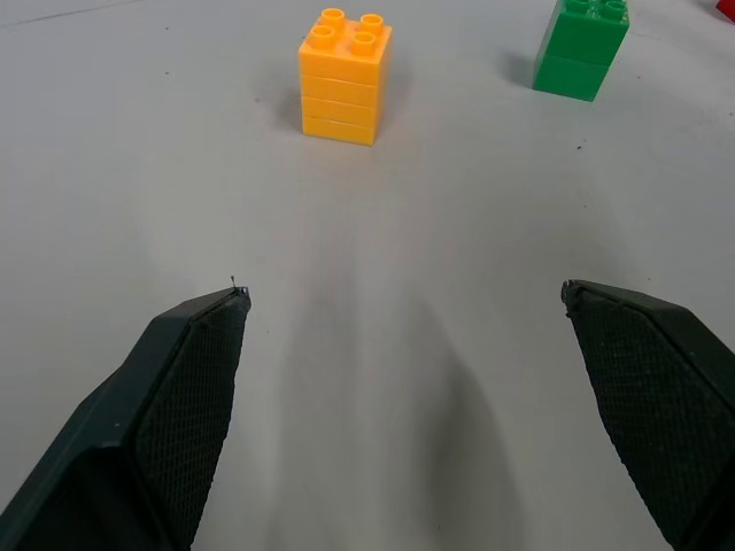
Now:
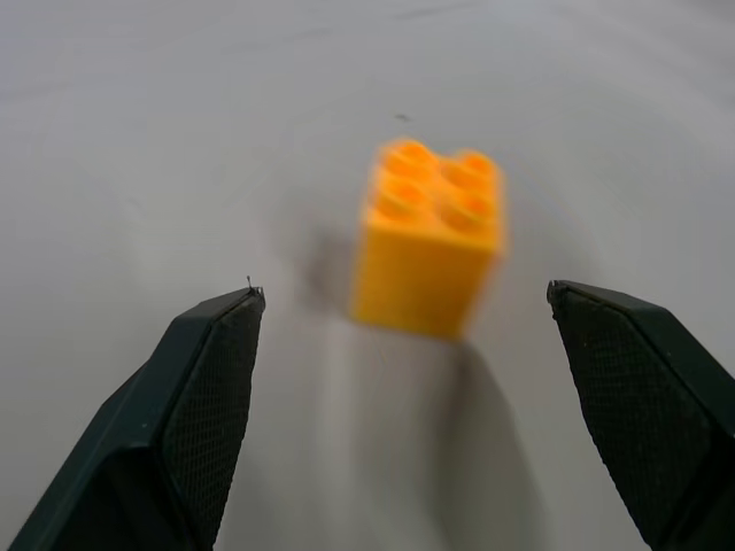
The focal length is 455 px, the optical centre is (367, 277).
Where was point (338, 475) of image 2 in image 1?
[282, 211]
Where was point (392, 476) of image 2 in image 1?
[315, 213]
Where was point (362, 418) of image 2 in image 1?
[301, 188]
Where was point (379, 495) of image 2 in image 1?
[306, 220]
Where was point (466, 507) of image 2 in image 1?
[358, 228]
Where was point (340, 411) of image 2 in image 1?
[288, 184]
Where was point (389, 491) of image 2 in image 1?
[312, 219]
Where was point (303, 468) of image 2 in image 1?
[261, 207]
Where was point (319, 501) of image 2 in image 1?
[269, 220]
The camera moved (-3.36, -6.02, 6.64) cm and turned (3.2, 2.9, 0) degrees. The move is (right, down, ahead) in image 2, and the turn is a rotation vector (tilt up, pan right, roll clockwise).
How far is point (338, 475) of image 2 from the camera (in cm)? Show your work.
Match in image 1: (282, 211)
Lens distortion: small
With the camera's turn undone = (282, 211) rotated by (-3.2, -2.9, 0) degrees = (259, 236)
Disparity in y = 236 - 475 = -239 px
Pixels from centre = 236 - 277 = -41 px
Depth = (focal length * move down - pixels from centre * move ahead) / disparity = (455 * (-6.02) - (-41) * 6.64) / (-239) = (-2739.1 - (-272.24)) / (-239) = -2466.86 / (-239) = 10.3 cm
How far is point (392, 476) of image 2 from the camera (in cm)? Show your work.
Match in image 1: (315, 213)
Lens distortion: small
With the camera's turn undone = (315, 213) rotated by (-3.2, -2.9, 0) degrees = (292, 238)
Disparity in y = 238 - 476 = -238 px
Pixels from centre = 238 - 277 = -39 px
Depth = (focal length * move down - pixels from centre * move ahead) / disparity = (455 * (-6.02) - (-39) * 6.64) / (-238) = (-2739.1 - (-258.96)) / (-238) = -2480.14 / (-238) = 10.4 cm
